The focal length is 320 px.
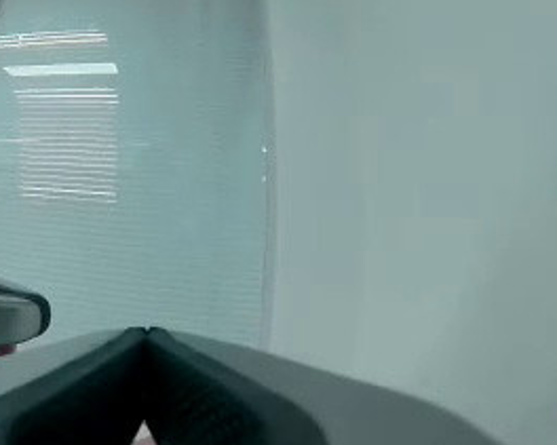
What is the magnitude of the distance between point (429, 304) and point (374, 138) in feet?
1.514

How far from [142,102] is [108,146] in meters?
0.178

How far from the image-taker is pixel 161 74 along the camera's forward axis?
0.895m

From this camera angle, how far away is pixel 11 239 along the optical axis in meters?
0.741

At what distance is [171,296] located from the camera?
87.3 centimetres

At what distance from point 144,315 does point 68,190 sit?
43.8cm

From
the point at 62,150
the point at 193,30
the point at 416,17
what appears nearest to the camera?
the point at 416,17

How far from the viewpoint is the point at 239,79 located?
0.961 metres

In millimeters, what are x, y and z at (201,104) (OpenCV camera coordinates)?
(-219, -362, 923)

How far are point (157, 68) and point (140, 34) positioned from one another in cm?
15.2

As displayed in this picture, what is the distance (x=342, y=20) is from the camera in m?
1.031

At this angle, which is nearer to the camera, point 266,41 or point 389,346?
point 389,346

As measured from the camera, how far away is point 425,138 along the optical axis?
0.725 meters

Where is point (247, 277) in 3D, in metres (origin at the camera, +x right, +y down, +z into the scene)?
(-0.082, 0.156, 0.932)

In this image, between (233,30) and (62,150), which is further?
(233,30)

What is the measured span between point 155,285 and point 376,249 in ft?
2.027

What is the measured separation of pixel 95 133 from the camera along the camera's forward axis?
0.829 meters

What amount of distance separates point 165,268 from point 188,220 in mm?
155

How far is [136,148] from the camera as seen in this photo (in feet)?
2.828

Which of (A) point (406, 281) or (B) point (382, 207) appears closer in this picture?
(A) point (406, 281)

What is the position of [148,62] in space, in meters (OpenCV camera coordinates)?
(-0.386, -0.518, 0.885)

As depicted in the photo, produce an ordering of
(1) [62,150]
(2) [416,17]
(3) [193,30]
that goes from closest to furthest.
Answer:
(2) [416,17] < (1) [62,150] < (3) [193,30]

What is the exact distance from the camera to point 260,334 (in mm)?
934
